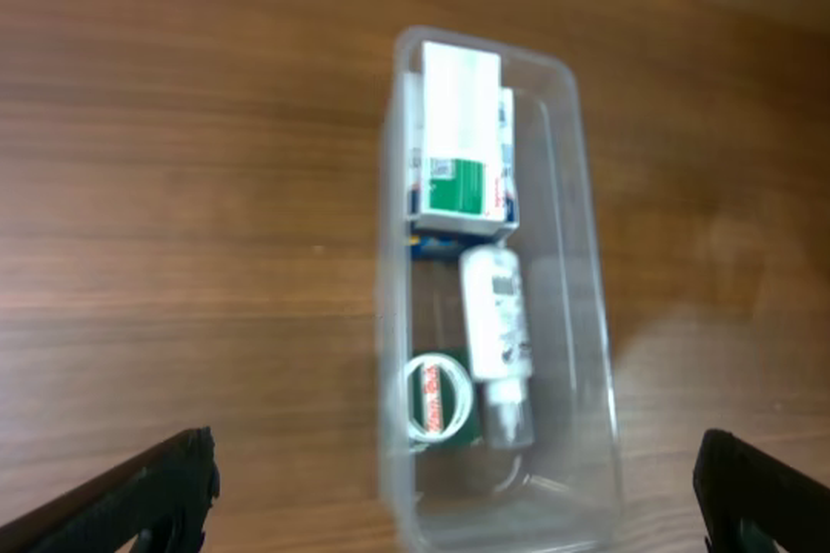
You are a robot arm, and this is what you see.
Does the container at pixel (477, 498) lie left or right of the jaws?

right

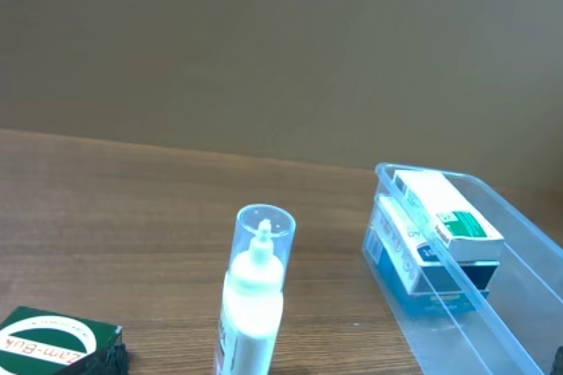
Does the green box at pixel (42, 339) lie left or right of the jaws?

left

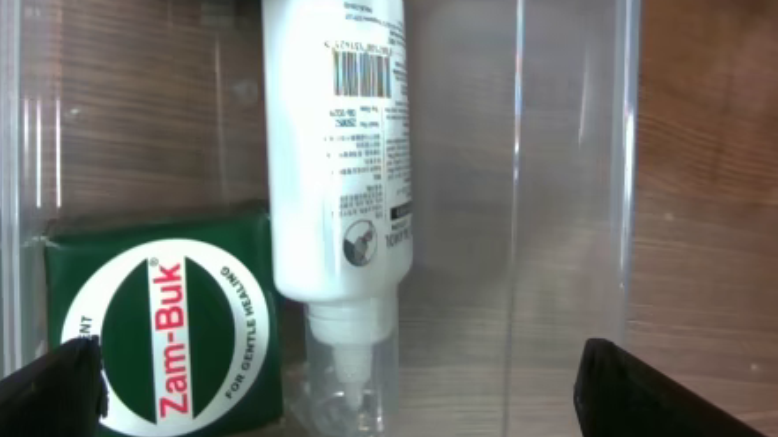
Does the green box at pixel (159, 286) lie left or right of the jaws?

left

